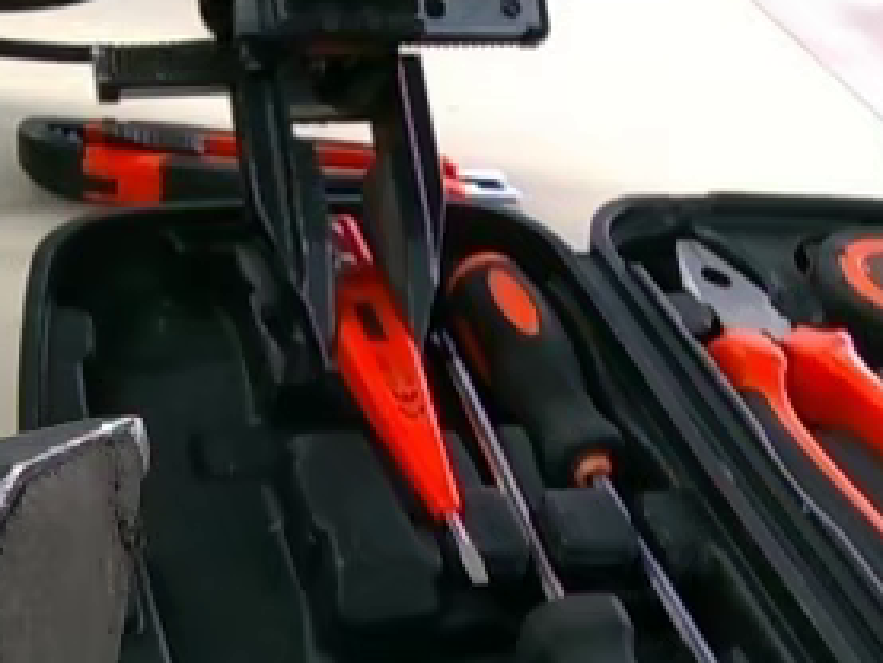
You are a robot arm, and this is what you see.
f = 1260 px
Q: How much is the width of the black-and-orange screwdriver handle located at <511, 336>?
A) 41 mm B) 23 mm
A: B
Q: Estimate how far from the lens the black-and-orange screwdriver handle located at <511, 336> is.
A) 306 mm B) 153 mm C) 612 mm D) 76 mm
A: A
